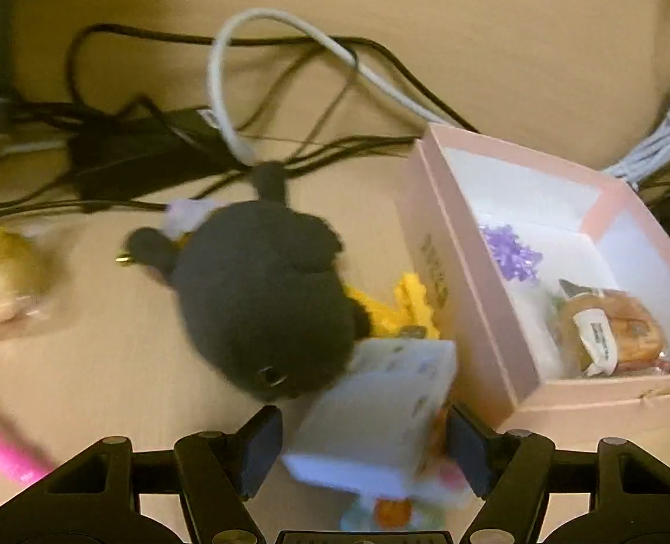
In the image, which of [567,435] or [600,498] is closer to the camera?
[600,498]

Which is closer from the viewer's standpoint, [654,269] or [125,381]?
[125,381]

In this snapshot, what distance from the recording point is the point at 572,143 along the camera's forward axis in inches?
13.81

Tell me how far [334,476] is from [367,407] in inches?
1.18

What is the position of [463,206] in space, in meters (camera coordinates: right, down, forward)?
(0.066, -0.034, 0.217)

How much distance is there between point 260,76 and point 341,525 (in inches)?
11.31

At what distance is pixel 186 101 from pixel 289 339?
0.768ft

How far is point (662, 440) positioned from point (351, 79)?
0.333 meters

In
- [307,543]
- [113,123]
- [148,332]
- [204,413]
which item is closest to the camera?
[307,543]

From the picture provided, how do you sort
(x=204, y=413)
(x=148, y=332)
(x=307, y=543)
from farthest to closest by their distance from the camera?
(x=148, y=332) → (x=204, y=413) → (x=307, y=543)

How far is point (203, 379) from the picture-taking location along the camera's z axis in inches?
7.31

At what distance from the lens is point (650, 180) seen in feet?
1.147

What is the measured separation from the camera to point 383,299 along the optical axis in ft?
0.796

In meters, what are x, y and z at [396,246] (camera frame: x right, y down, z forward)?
(0.039, -0.016, 0.277)

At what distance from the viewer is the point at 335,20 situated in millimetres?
268

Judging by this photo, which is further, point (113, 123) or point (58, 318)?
point (113, 123)

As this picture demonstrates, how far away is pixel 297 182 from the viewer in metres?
0.304

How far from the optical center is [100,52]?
25.6 centimetres

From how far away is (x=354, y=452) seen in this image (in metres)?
0.140

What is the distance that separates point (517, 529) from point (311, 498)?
120 mm

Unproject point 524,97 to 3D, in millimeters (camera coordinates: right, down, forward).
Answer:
(154, -148, 317)

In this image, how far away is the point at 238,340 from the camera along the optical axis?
148 millimetres

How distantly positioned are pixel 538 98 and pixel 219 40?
0.842ft
